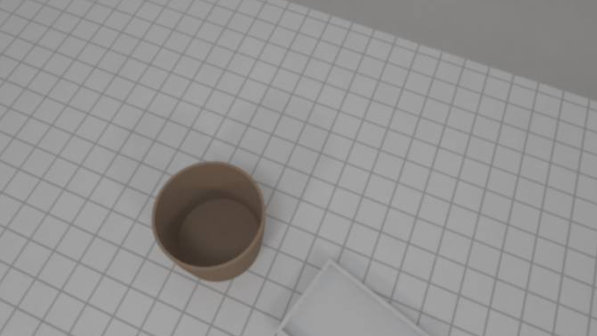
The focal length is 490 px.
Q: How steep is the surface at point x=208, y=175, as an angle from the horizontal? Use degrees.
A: 86
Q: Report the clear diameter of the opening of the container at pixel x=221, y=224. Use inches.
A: 4.0
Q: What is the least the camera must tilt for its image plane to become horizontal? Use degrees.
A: 24
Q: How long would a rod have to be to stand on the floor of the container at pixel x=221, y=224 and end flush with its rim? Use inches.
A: 3.3
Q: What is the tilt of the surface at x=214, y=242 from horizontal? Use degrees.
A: 0
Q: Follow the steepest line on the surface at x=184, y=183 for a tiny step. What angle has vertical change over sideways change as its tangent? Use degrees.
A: 87
